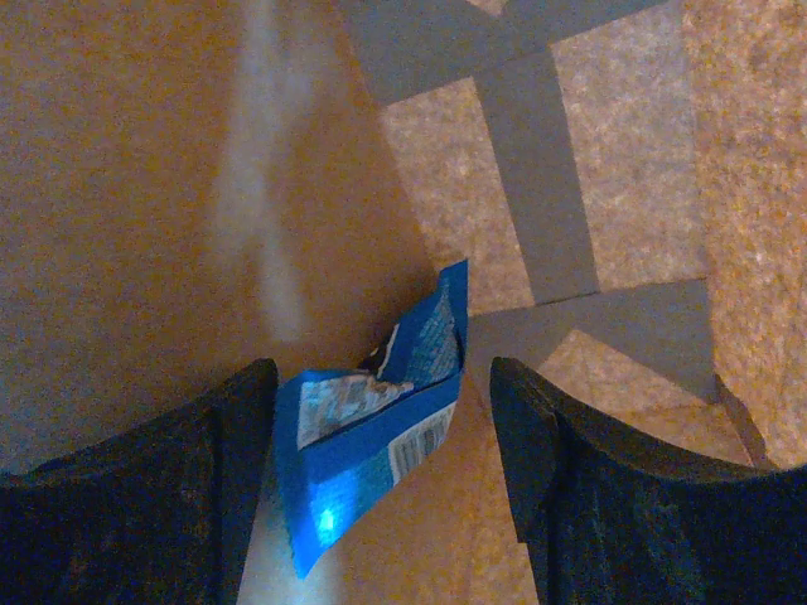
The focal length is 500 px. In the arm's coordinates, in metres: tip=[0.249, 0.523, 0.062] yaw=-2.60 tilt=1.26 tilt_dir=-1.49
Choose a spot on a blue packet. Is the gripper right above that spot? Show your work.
Blue packet: pixel (320, 437)
Going straight down, the gripper lands at: (307, 367)
Gap right in the picture ≈ -0.015 m, ignoring height (the point only appears right of the landing spot because of the viewpoint)
Gap up in the picture ≈ -0.020 m
Picture right, in the arm's axes = (cos(yaw), sin(yaw)) = (cos(-2.60), sin(-2.60)) = (-0.857, -0.516)
Picture up, in the arm's axes = (-sin(yaw), cos(yaw)) = (0.516, -0.857)
Move = gap right * picture right + gap up * picture up = -0.015 * (-0.857, -0.516) + (-0.020) * (0.516, -0.857) = (0.003, 0.025) m
Goal = tip + move = (0.249, 0.523) + (0.003, 0.025) = (0.252, 0.548) m
Distance to move = sqrt(0.003^2 + 0.025^2) = 0.025 m
Lined up (within 0.02 m)? 0.025 >= 0.02, so no
